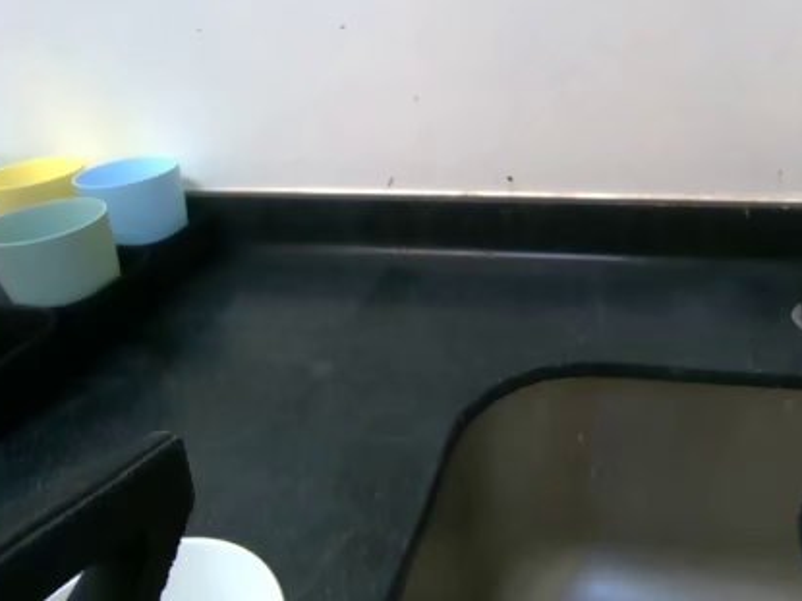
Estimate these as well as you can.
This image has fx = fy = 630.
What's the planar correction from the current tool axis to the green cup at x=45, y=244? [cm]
Move the gripper 29.3 centimetres to the left and 10.8 centimetres down.
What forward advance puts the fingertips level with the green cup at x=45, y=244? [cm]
Looks like 27.9 centimetres.
